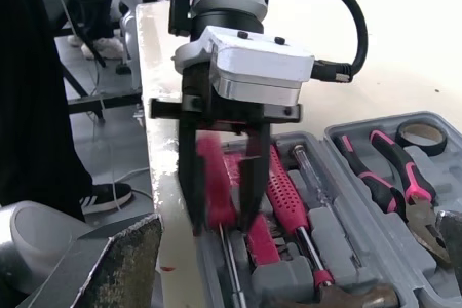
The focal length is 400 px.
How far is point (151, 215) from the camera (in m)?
0.099
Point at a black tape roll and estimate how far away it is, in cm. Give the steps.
Pixel: (418, 133)
Edges: (397, 128), (446, 144)
Apparent size = √((446 − 397)² + (144 − 128)²) = 52 px
Real size ≈ 4.3 cm
Distance = focal length × real size ÷ apparent size = 400 × 4.3 ÷ 52 = 33.1 cm
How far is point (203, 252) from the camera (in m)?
0.264
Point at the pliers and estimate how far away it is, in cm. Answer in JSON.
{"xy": [413, 205], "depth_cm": 28.8}
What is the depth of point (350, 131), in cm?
36.0
